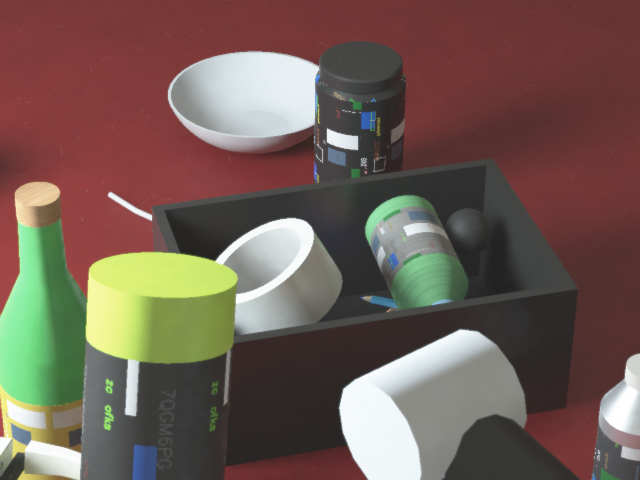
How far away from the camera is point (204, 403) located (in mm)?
1151

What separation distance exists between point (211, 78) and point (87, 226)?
0.254 m

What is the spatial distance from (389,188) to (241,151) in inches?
10.39

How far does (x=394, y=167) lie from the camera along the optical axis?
71.19 inches

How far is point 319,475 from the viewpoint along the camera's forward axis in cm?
152.9

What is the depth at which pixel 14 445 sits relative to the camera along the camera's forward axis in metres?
1.394

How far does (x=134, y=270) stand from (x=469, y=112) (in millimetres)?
881

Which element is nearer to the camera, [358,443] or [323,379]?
[358,443]

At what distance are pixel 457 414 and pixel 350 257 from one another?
70.1cm

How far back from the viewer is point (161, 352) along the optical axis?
1130mm

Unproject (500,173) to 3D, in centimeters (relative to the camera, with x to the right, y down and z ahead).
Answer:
(15.4, -5.7, 167.2)

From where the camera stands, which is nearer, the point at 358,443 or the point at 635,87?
the point at 358,443

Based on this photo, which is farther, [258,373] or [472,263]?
[472,263]

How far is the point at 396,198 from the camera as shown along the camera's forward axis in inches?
64.58

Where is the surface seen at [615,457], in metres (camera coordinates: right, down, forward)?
(0.219, 0.161, 1.448)

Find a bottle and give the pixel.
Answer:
(415, 253)

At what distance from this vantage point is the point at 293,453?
1.548 meters

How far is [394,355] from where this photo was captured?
1520 millimetres
